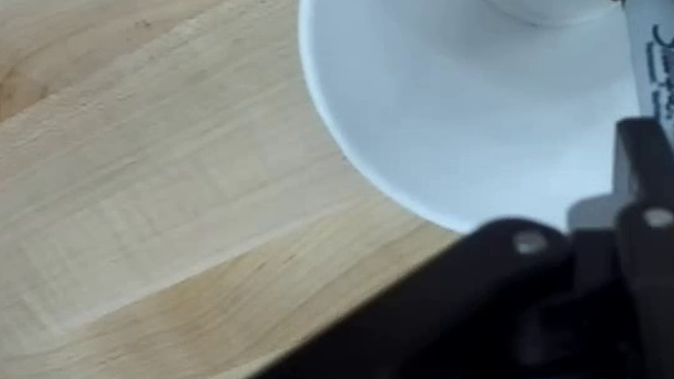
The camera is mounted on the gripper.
Is the spot at pixel [544, 266] nearer to the point the photo was taken from than the spot at pixel [319, 317]?
yes
depth of the spot at pixel [54, 166]
Give it in cm. A rough figure will do.
37
The spot at pixel [175, 195] vs the spot at pixel [673, 310], which is nearer the lens?
spot at pixel [673, 310]
Camera-to-spot at pixel [320, 176] range in cm? A rough figure will do.
34
Depth of the spot at pixel [160, 277] from the viewer in cm? A rough figure will do.
38
Using depth, how far is the spot at pixel [673, 310] from the spot at pixel [320, 176] in cm? A rough figure will do.
25
Between the spot at pixel [175, 195] and the spot at pixel [544, 266], how far is it in cm? A rough figure will do.
26
